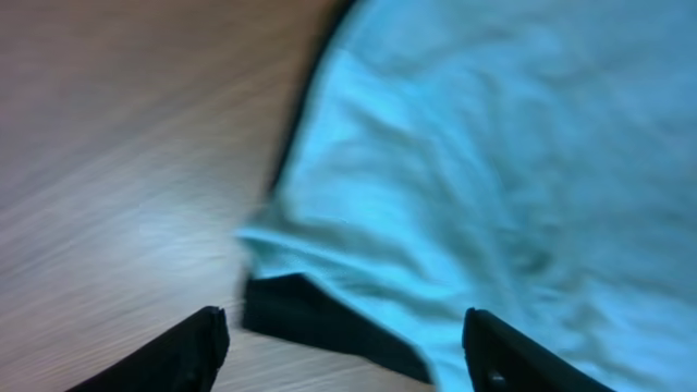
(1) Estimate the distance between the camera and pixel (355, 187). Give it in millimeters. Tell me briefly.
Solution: Depth: 177 mm.
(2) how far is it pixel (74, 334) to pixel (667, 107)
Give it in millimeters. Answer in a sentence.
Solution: That's roughly 361 mm.
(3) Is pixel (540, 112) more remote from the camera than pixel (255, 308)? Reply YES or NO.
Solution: NO
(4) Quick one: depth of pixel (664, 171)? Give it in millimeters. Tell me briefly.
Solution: Roughly 153 mm from the viewpoint.
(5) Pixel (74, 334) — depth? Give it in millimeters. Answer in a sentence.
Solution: Its depth is about 239 mm.
